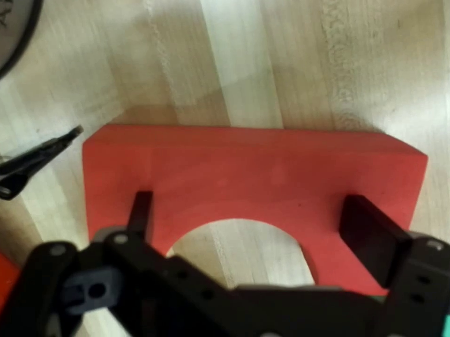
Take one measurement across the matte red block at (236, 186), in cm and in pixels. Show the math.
Real span ≈ 15.2 cm
Endpoints: (83, 157), (410, 220)
Apparent span = √((410 - 83)² + (220 - 157)²) = 333 px
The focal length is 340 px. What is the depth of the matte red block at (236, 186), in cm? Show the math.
Distance from the camera = focal length · real span / apparent span = 340 · 15.2 / 333 = 15.5 cm
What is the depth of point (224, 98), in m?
0.18
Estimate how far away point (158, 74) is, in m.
0.18
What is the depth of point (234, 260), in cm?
21.5
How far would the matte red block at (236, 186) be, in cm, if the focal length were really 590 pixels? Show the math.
Distance from the camera = focal length · real span / apparent span = 590 · 15.2 / 333 = 26.9 cm
